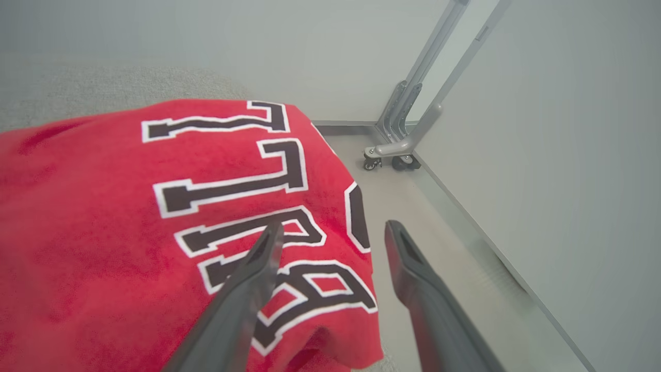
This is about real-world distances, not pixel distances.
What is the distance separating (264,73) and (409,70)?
407mm

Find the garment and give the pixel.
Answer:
(129, 206)

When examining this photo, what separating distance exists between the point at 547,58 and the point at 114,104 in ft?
2.177

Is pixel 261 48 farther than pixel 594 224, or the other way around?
pixel 261 48

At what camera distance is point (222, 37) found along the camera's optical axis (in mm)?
495

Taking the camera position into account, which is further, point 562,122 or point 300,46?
point 300,46

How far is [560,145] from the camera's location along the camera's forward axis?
1.511ft

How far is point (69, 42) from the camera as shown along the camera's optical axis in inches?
15.78

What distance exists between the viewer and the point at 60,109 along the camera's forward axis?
0.665 feet

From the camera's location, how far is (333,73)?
0.645 m

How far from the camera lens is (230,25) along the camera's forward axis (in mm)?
483

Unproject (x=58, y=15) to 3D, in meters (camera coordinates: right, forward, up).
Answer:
(-0.427, 0.369, 0.304)

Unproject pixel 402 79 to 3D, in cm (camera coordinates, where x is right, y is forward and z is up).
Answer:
(21.2, 73.4, 37.1)

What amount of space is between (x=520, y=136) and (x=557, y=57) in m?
0.147

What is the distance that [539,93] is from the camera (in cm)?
46.8

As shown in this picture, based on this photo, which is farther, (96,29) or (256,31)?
(256,31)

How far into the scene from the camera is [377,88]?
2.395ft

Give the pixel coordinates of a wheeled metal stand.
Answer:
(398, 155)

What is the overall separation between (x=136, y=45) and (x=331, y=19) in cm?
38.6
